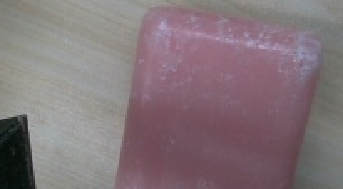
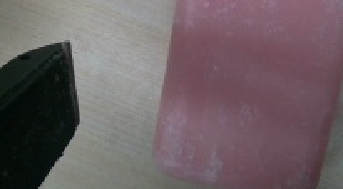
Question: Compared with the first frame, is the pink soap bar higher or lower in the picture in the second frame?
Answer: higher

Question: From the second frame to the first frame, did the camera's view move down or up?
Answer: up

